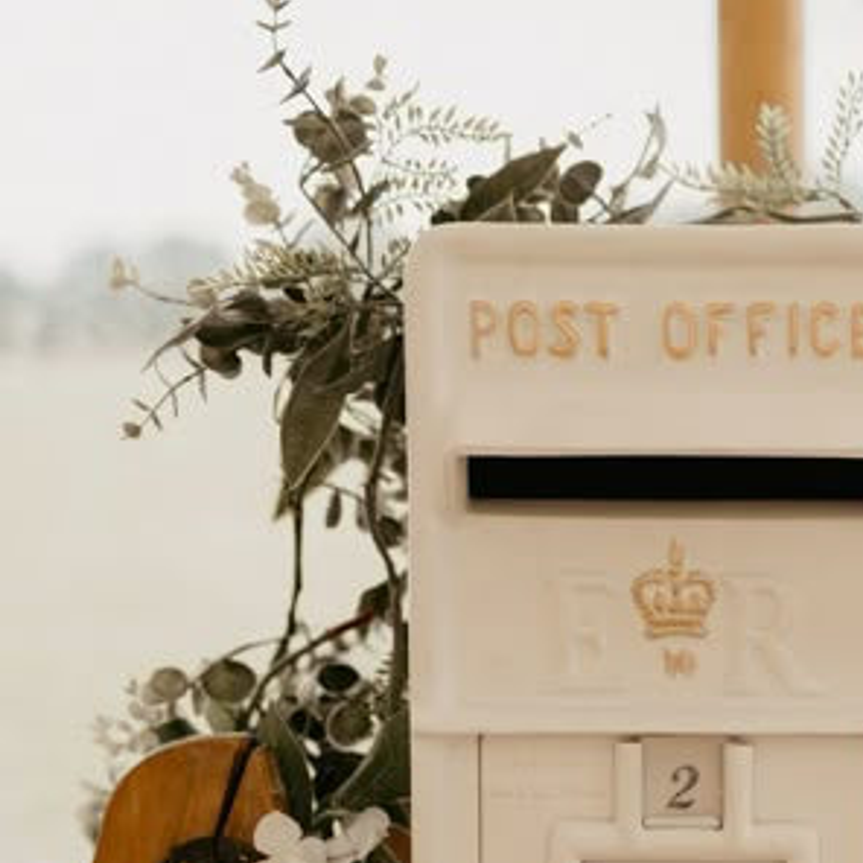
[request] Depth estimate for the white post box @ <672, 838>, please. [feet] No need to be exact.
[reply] 5
